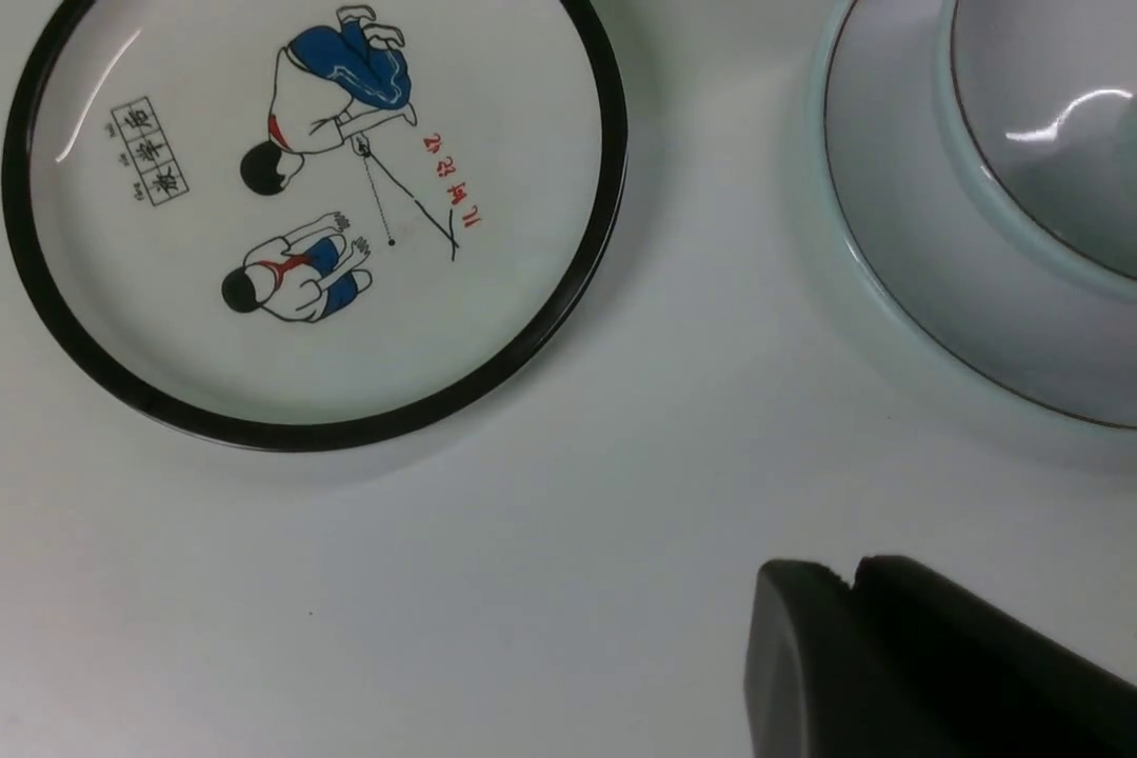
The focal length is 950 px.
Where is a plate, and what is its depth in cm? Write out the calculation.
Location: (316, 175)
Endpoints: (6, 225), (613, 225)
Size in the image = 613 - 6 = 607 px
True size ≈ 18.0 cm
Depth = focal length × true size / size in the image = 950 × 18.0 / 607 = 28.2 cm
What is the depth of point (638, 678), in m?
0.27
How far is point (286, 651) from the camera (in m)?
0.28
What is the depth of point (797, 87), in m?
0.31
